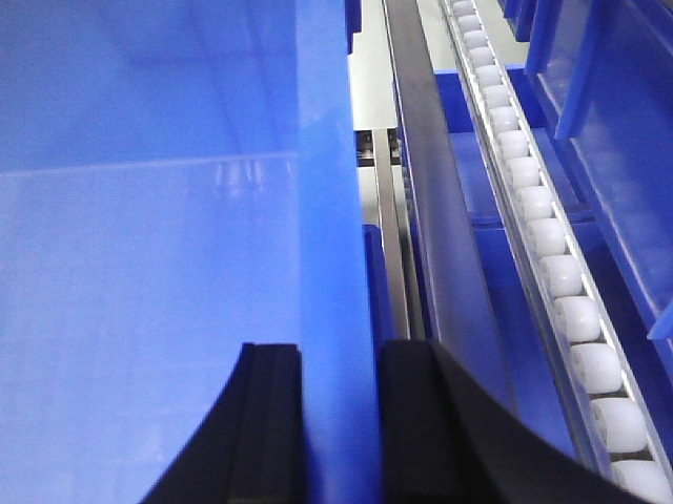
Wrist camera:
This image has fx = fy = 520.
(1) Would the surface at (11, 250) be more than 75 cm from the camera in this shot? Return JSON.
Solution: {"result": false}
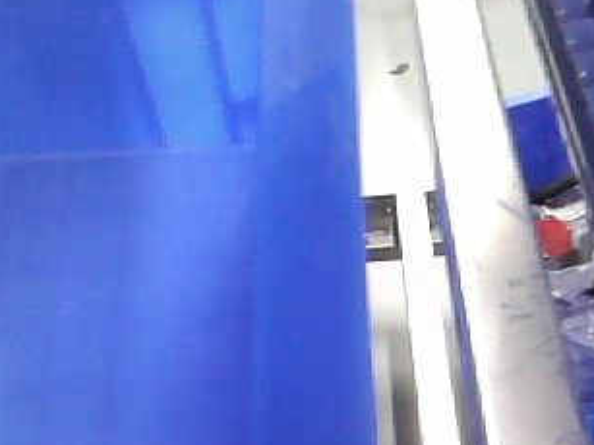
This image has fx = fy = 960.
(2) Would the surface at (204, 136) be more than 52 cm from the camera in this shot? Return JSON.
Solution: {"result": false}
